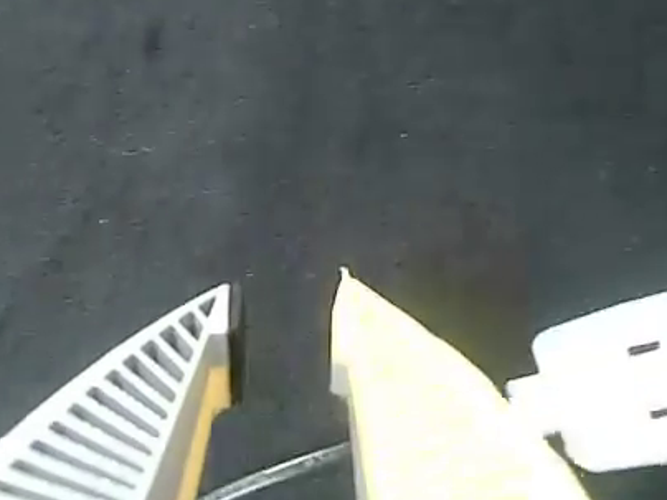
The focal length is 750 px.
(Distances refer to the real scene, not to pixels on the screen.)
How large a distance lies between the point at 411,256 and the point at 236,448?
0.06m

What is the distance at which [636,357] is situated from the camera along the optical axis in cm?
14.9

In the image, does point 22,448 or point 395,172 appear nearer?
point 22,448

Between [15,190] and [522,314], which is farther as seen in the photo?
[15,190]

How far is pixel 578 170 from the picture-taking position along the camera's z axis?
0.17 metres

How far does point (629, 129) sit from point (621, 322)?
0.05 meters

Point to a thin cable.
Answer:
(276,472)

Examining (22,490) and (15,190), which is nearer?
(22,490)

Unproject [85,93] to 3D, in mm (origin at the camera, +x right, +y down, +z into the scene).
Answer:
(-66, -42, 194)

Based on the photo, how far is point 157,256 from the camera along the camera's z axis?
0.603 ft

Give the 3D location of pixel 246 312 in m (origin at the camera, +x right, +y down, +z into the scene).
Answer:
(-0.021, 0.015, 0.178)

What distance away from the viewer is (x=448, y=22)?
18.2cm

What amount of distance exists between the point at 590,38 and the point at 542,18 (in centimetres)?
1.2

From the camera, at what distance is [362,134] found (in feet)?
0.59

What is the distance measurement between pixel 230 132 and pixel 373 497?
4.75 inches

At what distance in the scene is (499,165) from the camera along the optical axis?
6.88 inches

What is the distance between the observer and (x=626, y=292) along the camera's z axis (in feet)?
0.55

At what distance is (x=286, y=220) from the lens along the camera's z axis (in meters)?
0.18
